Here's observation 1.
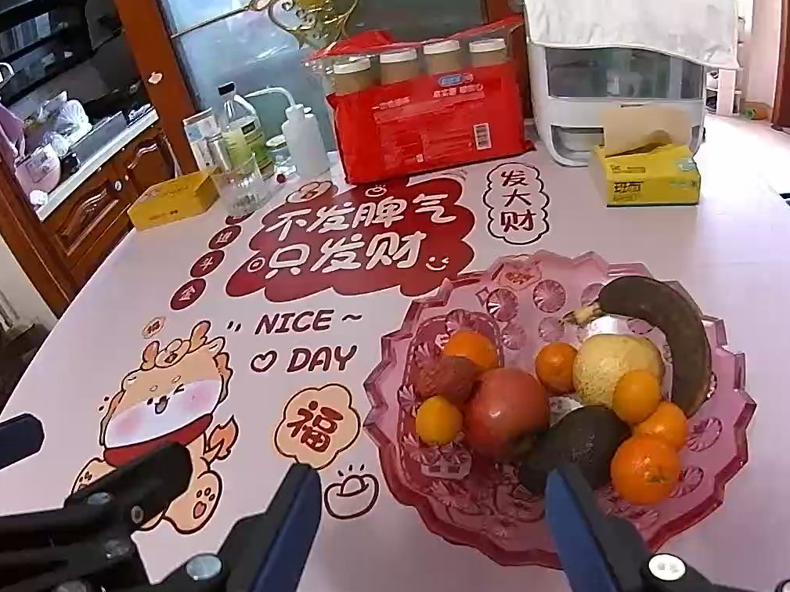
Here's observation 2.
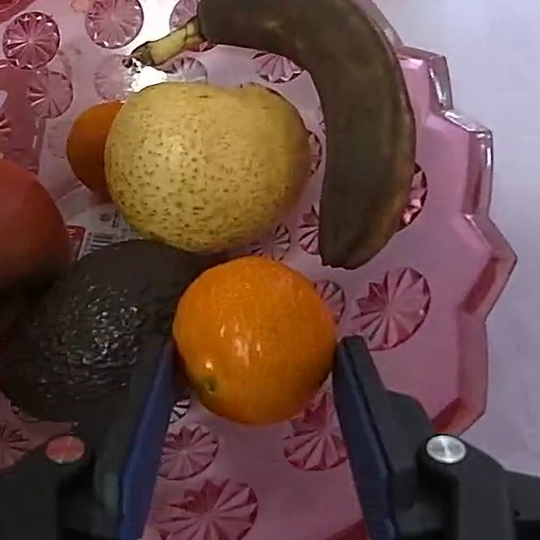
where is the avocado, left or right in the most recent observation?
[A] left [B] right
[A]
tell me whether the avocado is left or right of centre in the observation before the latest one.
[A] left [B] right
[B]
